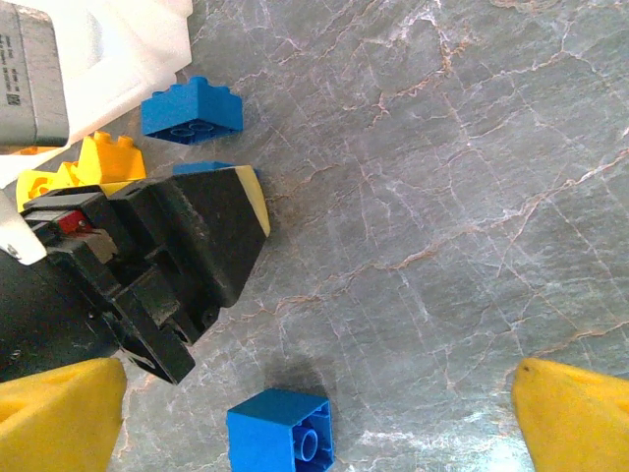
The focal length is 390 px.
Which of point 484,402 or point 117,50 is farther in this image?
point 117,50

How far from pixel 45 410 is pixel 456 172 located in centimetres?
14.5

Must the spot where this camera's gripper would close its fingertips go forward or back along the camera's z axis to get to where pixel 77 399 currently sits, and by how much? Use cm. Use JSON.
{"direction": "back", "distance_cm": 1.8}

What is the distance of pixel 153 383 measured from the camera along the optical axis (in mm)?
263

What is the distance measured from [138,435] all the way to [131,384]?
3.6 cm

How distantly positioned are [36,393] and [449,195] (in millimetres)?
142

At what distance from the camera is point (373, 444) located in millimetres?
174

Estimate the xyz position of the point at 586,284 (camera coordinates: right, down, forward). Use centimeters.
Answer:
(9.1, 1.8, 13.0)

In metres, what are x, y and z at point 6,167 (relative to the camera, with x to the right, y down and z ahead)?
(-0.253, -0.053, 0.308)

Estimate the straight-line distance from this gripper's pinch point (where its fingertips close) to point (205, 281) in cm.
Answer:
7.8

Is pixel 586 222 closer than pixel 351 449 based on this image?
Yes

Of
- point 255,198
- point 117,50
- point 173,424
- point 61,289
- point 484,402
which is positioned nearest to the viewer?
point 61,289

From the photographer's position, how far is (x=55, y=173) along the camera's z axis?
31.9 centimetres

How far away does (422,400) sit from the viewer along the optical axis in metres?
0.161

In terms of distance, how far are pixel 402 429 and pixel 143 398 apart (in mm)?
194

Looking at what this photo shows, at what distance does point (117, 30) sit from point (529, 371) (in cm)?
22.3

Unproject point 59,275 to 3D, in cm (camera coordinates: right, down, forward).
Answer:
(-8.6, 1.4, 12.6)

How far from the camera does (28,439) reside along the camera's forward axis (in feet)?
0.209

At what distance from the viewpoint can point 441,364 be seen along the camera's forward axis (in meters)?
0.157

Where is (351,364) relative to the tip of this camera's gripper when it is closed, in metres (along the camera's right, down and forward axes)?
(0.015, 0.026, 0.086)

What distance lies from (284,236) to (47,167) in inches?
10.92

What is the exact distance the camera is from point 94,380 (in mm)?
81

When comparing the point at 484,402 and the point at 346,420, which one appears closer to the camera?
the point at 484,402

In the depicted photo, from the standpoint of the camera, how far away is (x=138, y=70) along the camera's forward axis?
20.8 cm

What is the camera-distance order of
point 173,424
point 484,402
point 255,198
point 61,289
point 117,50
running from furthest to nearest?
point 173,424, point 117,50, point 255,198, point 484,402, point 61,289

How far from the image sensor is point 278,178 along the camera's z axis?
0.201 m

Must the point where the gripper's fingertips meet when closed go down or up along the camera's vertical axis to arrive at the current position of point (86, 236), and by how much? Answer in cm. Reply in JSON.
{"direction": "up", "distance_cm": 3.4}
